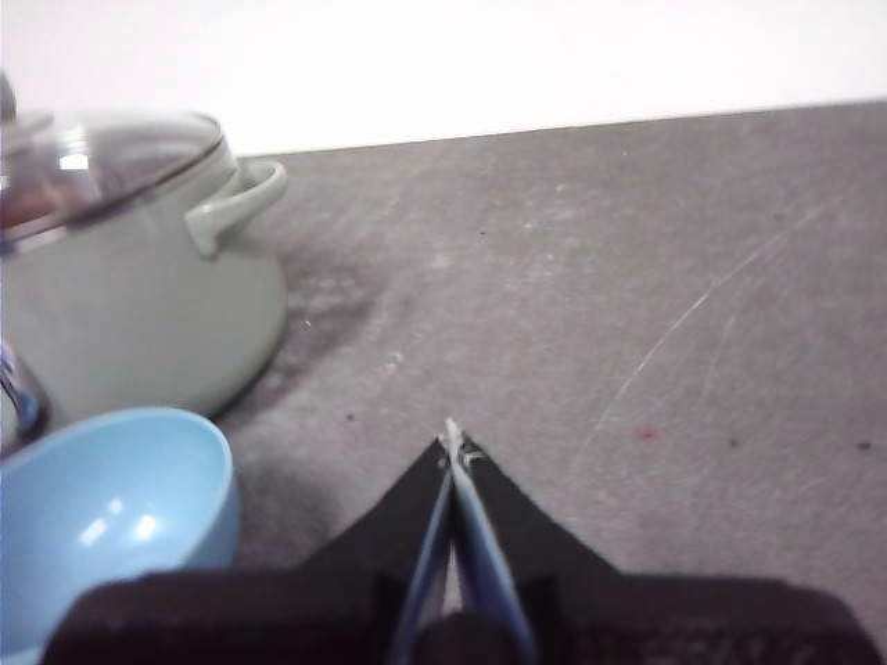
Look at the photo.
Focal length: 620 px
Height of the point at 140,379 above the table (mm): 61
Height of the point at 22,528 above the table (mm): 35
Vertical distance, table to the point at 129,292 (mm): 101
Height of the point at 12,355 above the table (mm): 98
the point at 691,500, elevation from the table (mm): 0
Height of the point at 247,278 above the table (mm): 72
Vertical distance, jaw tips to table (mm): 125
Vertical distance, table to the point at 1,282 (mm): 127
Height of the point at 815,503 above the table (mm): 0
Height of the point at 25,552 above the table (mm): 27
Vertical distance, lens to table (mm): 218
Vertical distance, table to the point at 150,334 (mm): 79
